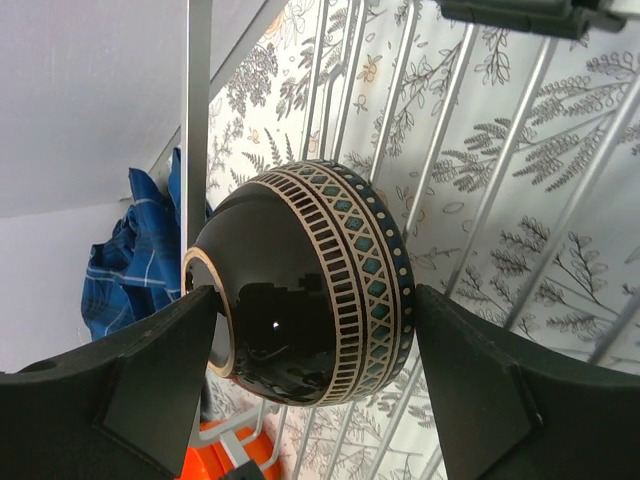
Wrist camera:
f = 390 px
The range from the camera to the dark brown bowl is 0.128 m.
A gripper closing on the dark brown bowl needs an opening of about 0.068 m.
